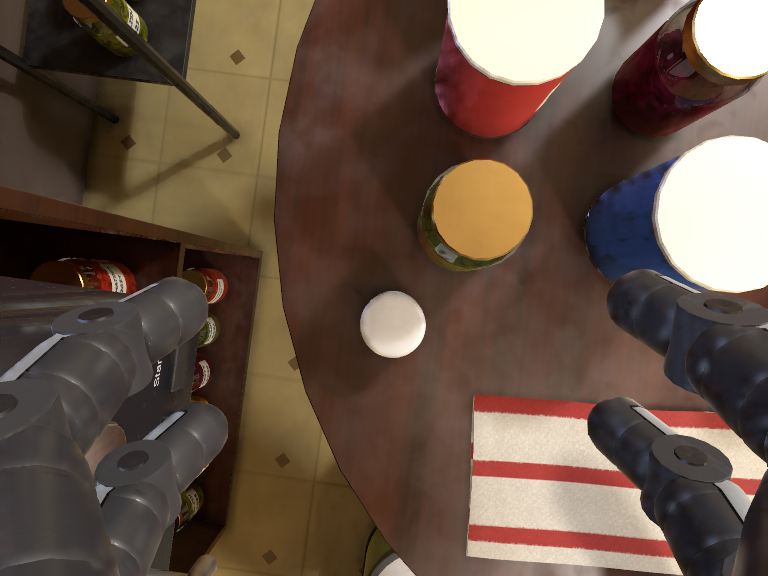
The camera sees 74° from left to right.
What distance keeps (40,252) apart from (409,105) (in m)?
0.605

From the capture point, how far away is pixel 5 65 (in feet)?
3.040

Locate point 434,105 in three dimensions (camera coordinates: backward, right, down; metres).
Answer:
(-0.472, 0.047, -0.169)

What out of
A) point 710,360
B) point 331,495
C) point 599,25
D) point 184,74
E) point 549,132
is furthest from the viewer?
point 331,495

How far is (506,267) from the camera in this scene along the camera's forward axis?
0.471 m

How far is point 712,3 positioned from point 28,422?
43.9cm

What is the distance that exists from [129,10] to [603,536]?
0.982m

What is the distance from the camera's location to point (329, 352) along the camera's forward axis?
18.73 inches

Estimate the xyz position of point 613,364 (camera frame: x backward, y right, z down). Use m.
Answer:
(-0.470, 0.212, 0.071)

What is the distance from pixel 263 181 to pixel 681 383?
46.05 inches

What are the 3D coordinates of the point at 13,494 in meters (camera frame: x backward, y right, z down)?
(-0.056, -0.041, 0.023)

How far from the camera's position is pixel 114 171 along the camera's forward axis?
1197 mm

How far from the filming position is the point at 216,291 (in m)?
1.100

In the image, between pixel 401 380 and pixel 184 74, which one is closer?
pixel 401 380

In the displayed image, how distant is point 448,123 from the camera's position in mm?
472

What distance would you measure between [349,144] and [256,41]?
0.879 meters

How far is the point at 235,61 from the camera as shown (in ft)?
3.897

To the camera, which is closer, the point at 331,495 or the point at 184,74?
the point at 184,74

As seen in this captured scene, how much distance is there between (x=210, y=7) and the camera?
1.189m

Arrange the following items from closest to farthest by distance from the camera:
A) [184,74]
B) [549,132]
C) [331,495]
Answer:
1. [549,132]
2. [184,74]
3. [331,495]

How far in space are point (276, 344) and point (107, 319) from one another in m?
1.113

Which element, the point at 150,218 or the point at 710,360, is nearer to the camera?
the point at 710,360

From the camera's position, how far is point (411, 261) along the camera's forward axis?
0.473 m
